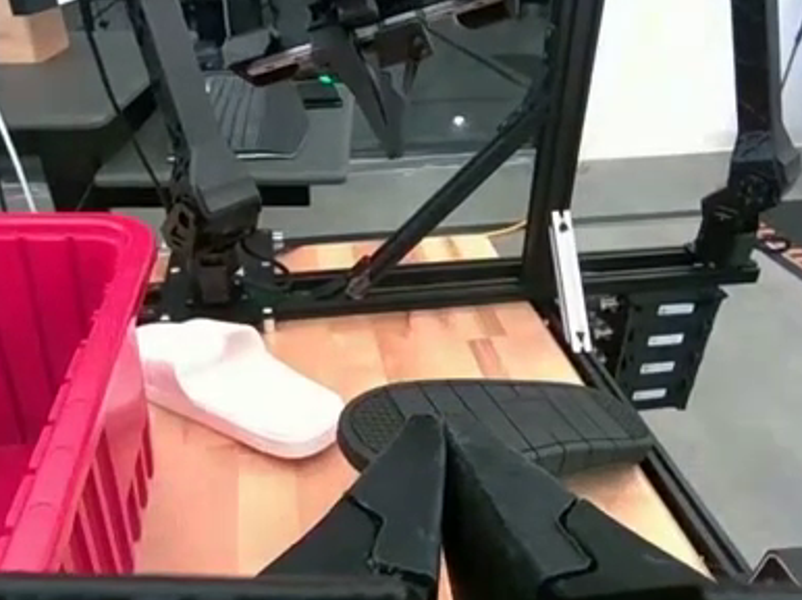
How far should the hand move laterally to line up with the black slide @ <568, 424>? Looks like 13.8cm right.
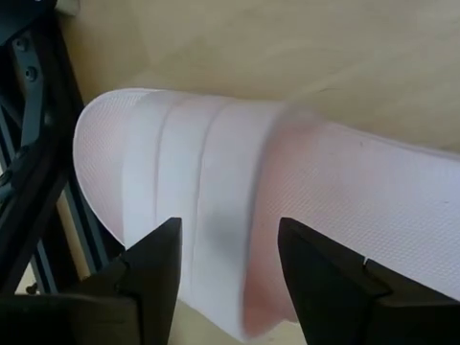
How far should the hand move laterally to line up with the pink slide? Looks like 0.4cm right.
